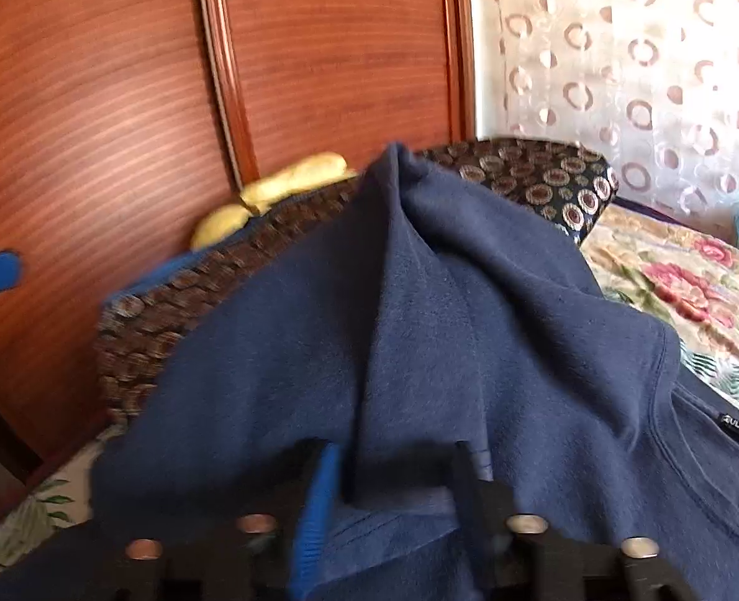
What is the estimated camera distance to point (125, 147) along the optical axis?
22.00 inches

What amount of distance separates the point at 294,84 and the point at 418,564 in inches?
33.07

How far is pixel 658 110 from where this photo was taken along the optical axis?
118.0 centimetres

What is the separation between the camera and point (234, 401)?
13.4 cm

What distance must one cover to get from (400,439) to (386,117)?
961 mm

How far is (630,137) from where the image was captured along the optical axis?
1354 millimetres

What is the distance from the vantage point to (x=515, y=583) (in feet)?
0.17

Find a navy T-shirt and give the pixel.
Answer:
(518,367)

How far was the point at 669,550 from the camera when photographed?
0.10 metres

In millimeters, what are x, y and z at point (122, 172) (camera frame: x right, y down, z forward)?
(-453, -252, 575)

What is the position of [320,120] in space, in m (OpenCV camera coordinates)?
(-0.114, -0.411, 0.799)

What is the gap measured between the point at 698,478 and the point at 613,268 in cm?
76.3

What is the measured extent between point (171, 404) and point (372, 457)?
0.09m

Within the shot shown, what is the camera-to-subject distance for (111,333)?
0.686 feet

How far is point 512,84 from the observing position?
1.68 metres

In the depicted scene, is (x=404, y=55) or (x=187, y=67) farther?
(x=404, y=55)

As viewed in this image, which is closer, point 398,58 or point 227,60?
point 227,60

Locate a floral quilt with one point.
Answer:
[736,317]

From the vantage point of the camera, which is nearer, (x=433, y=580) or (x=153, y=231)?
(x=433, y=580)
